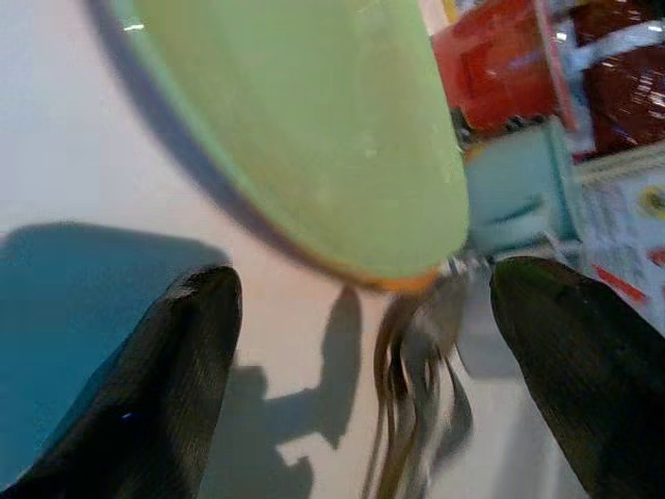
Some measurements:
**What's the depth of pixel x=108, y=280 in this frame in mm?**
91

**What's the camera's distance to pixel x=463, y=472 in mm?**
225

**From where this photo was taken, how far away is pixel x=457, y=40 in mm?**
319

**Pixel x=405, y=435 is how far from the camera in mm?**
173

